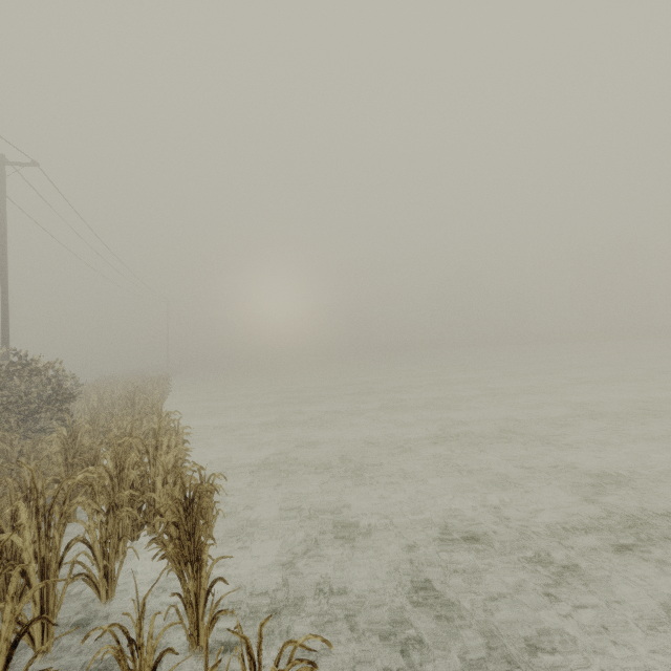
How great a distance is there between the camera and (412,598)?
4.07 m

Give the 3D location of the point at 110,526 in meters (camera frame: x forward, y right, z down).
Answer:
(5.09, -3.41, 2.91)

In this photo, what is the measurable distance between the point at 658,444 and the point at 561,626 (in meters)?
7.42

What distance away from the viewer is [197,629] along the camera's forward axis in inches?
137

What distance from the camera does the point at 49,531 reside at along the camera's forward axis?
3596mm

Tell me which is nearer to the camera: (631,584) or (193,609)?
(193,609)

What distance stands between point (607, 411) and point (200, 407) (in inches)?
783

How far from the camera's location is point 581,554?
15.1 feet

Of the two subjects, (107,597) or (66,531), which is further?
(66,531)

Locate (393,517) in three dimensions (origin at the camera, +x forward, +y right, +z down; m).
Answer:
(5.95, 1.03, 3.23)

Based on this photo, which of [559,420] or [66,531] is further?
[559,420]

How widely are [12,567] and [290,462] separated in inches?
248

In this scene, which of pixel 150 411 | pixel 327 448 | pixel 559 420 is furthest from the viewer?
pixel 150 411

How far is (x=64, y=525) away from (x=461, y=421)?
1112 cm

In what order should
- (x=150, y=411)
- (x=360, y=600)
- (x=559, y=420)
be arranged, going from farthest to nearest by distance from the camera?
(x=150, y=411), (x=559, y=420), (x=360, y=600)

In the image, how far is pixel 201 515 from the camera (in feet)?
16.0

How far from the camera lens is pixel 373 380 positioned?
87.3 feet

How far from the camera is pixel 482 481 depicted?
7059mm

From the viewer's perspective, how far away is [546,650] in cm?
328

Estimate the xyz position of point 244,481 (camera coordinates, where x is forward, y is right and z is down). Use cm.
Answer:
(814, -220, 355)

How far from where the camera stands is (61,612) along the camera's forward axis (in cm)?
425
